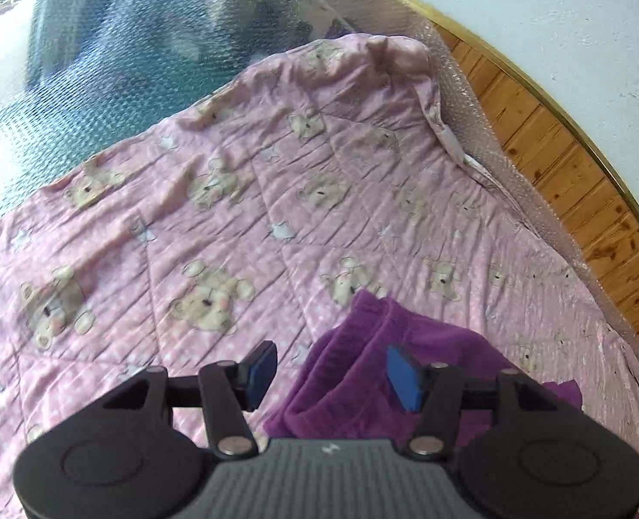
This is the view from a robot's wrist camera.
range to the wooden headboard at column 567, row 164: 17.4 in.
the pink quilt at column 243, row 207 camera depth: 12.0 in.
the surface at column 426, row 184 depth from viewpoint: 18.3 in.
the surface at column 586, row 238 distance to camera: 19.1 in.
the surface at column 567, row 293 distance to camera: 19.5 in.
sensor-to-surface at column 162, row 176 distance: 11.1 in.
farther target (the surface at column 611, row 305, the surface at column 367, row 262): The surface at column 611, row 305.
